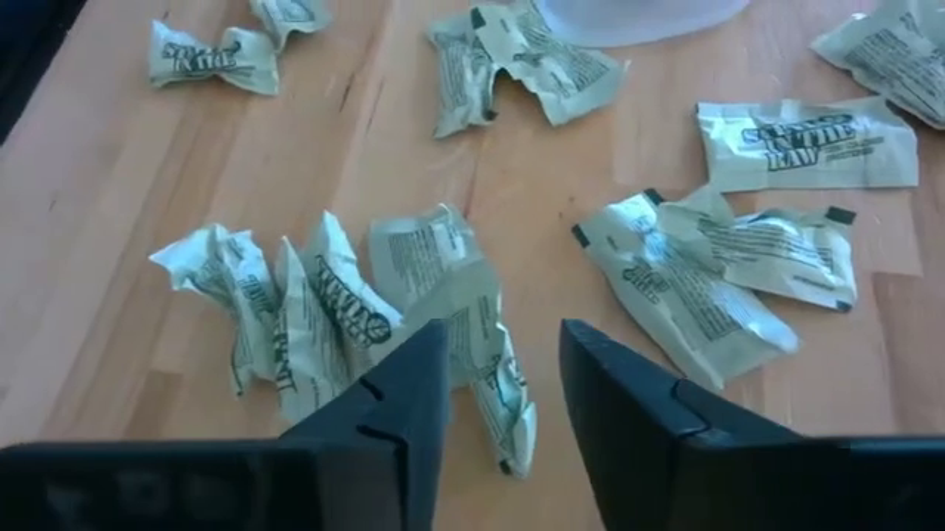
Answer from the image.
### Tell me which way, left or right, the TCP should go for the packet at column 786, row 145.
To reach the packet at column 786, row 145, the hand has to go right.

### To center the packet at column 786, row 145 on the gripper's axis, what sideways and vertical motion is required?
Aligning the claw with the packet at column 786, row 145 in gripper coordinates takes 0.089 meters to the right and 0.038 meters up.

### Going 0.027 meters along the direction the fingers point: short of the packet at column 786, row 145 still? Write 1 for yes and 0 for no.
1

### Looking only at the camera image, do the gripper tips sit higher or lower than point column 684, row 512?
In the camera image, the gripper tips appear higher than point column 684, row 512.

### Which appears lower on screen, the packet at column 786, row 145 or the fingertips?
The fingertips are lower in the picture.

